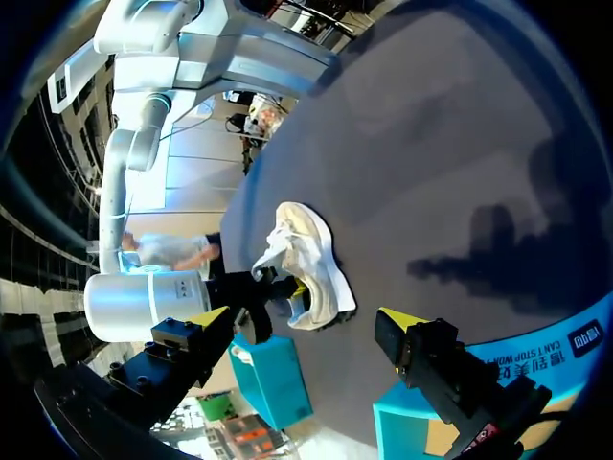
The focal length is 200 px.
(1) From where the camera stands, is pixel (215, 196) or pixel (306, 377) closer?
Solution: pixel (306, 377)
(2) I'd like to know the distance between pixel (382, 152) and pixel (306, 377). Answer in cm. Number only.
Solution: 60.9
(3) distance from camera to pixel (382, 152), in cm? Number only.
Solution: 30.4
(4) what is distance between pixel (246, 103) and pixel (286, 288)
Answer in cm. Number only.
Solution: 280.2
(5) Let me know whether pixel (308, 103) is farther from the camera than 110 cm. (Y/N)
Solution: N
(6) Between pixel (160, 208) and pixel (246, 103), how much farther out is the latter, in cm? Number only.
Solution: 39.7
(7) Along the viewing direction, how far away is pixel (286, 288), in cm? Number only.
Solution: 35.1
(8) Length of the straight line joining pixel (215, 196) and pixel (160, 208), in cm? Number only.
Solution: 72.0
